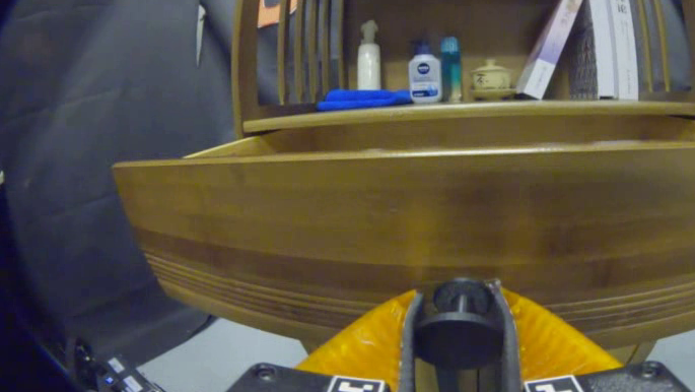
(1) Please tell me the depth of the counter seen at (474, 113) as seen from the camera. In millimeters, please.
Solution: 271 millimeters
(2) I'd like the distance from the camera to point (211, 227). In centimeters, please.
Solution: 18.9 centimeters
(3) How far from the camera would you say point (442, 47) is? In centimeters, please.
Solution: 52.0 centimeters
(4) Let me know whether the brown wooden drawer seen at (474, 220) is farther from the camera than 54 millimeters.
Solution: Yes
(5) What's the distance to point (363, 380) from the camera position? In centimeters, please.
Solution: 7.6 centimeters
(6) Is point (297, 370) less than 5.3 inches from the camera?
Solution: Yes
